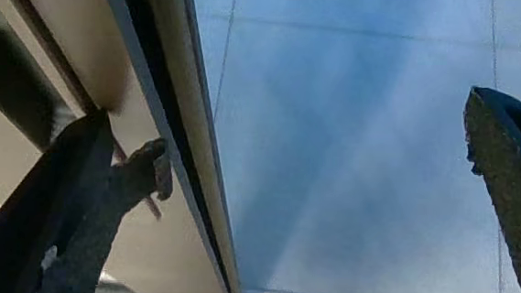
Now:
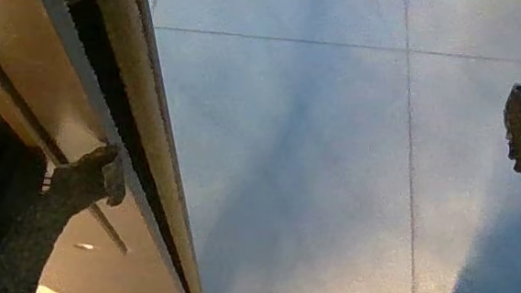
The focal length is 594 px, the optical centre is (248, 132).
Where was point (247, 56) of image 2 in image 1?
[330, 49]
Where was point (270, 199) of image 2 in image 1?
[353, 194]
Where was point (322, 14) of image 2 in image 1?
[406, 7]
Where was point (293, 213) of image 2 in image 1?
[376, 209]
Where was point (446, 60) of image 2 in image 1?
out of view
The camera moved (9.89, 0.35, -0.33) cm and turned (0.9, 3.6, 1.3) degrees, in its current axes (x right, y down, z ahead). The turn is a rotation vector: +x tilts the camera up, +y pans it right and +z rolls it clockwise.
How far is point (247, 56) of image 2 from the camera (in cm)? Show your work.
Match in image 1: (330, 49)
Lens distortion: small
Corrected for the turn = (330, 49) rotated by (-0.9, -3.6, -1.3) degrees = (290, 58)
Disparity in x = 290 - 247 = 43 px
Pixels from centre = 290 - 248 = 42 px
Depth = (focal length * move right - pixels from centre * move ahead) / disparity = (594 * 9.89 - 42 * (-0.33)) / 43 = (5874.66 - (-13.86)) / 43 = 5888.52 / 43 = 136.9 cm
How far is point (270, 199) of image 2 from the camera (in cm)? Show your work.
Match in image 1: (353, 194)
Lens distortion: small
Corrected for the turn = (353, 194) rotated by (-0.9, -3.6, -1.3) degrees = (317, 201)
Disparity in x = 317 - 270 = 47 px
Pixels from centre = 317 - 248 = 69 px
Depth = (focal length * move right - pixels from centre * move ahead) / disparity = (594 * 9.89 - 69 * (-0.33)) / 47 = (5874.66 - (-22.77)) / 47 = 5897.43 / 47 = 125.5 cm
